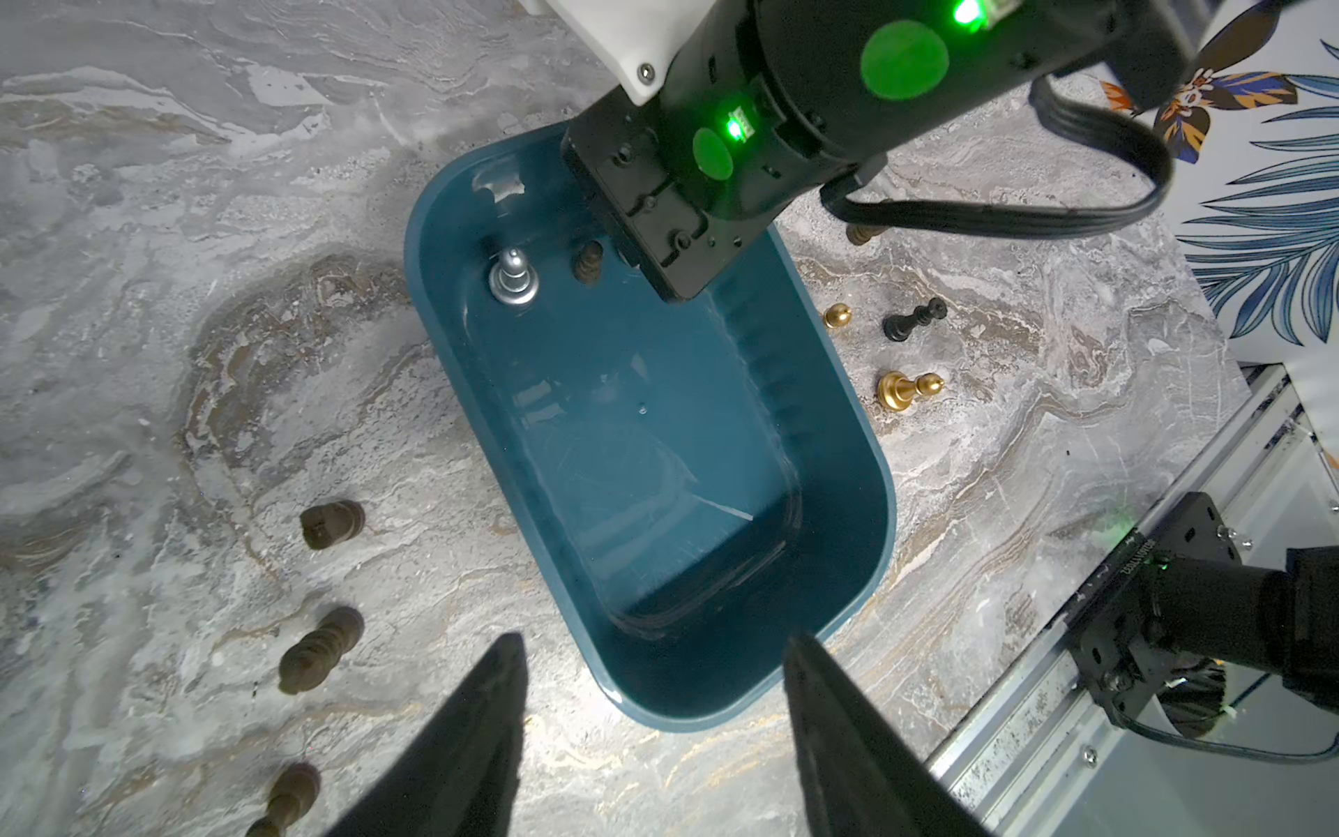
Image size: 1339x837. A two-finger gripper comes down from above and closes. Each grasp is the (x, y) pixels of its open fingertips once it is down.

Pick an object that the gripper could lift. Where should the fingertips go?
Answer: [[872, 373], [924, 412]]

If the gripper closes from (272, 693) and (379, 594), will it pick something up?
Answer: Yes

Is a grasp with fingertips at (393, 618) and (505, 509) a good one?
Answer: No

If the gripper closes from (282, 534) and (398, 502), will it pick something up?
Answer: Yes

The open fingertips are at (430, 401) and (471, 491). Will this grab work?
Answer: No

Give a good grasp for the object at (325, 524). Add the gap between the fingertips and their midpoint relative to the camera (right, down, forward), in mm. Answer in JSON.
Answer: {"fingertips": [[311, 580], [373, 466]], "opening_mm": 49, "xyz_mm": [-139, 52, 206]}

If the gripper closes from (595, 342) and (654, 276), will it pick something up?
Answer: No

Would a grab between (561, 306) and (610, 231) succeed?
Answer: Yes

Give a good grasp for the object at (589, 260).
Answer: [[554, 300], [619, 238]]

